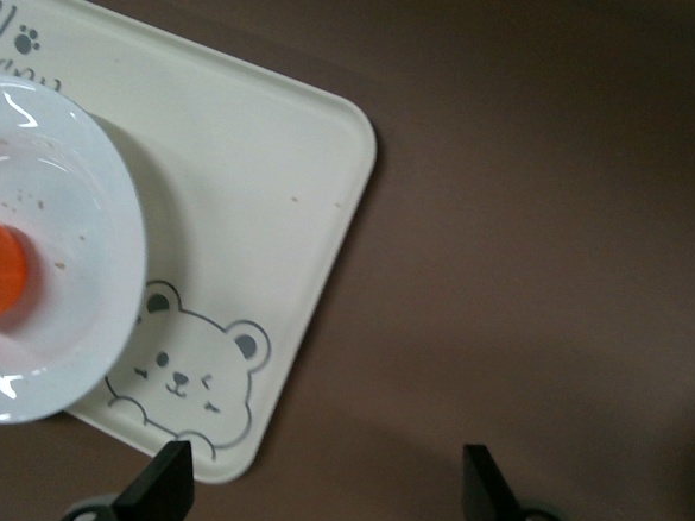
* **forward distance from fingertips along the gripper's axis to the white plate at (x=54, y=177):** 17.6 centimeters.
* **distance from fingertips to the orange at (x=0, y=252):** 28.7 centimeters.
* **in-plane offset from the gripper axis to the white plate at (x=54, y=177):** Left by 20.6 centimeters, up by 11.8 centimeters.
